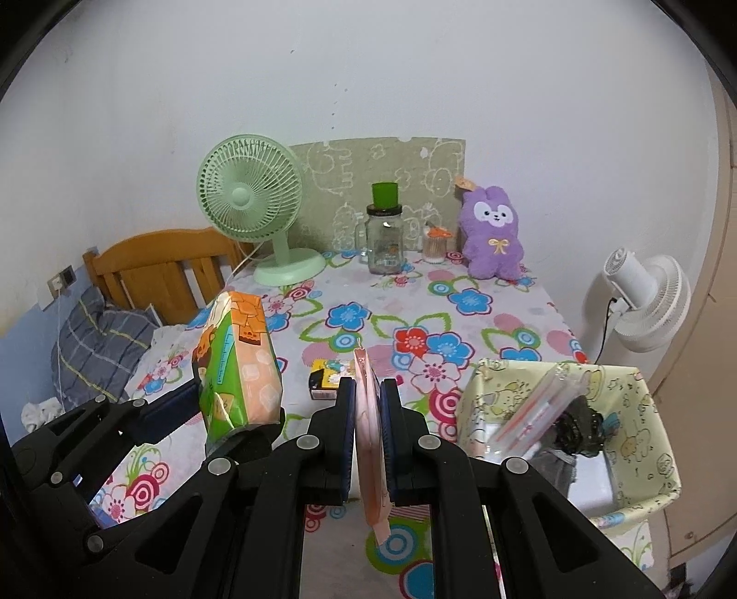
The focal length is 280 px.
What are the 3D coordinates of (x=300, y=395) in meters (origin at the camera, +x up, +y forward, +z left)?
(-0.098, 0.335, 0.081)

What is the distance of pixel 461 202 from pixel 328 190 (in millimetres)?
317

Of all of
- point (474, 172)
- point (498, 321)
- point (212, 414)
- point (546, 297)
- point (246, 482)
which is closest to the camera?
point (246, 482)

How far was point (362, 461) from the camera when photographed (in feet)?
0.346

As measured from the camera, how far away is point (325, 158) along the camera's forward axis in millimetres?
583

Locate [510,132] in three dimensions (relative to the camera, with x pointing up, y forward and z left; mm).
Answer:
(417, 482, -327)

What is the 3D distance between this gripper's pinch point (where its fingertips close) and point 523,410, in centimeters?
16.7

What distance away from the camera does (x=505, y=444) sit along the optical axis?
21.6 cm

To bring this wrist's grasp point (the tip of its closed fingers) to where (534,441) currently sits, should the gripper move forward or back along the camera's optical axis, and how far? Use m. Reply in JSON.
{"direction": "forward", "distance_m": 0.074}

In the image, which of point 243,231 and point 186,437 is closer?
point 186,437

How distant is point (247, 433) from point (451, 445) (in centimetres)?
7.6

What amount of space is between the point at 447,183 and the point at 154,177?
2.775ft

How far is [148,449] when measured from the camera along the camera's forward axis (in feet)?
0.831

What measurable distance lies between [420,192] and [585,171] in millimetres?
448

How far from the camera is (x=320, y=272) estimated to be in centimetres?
61.6

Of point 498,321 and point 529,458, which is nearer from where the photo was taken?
point 529,458

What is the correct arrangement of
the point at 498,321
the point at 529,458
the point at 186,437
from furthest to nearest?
the point at 498,321 > the point at 186,437 > the point at 529,458

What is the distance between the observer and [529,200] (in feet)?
1.857

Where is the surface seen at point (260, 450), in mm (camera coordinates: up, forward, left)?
(-54, 100, 43)

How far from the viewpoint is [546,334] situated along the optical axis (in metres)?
0.389

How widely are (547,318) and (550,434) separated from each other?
24.9 cm

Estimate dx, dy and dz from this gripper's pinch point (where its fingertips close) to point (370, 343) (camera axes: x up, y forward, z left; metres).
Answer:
(-0.003, 0.280, -0.005)

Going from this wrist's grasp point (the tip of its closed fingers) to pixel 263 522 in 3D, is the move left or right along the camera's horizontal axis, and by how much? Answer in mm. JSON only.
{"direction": "left", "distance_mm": 23}

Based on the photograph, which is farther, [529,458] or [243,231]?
[243,231]

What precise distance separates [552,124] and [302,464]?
76.4 cm

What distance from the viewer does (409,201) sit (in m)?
0.622

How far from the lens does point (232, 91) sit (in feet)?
1.577
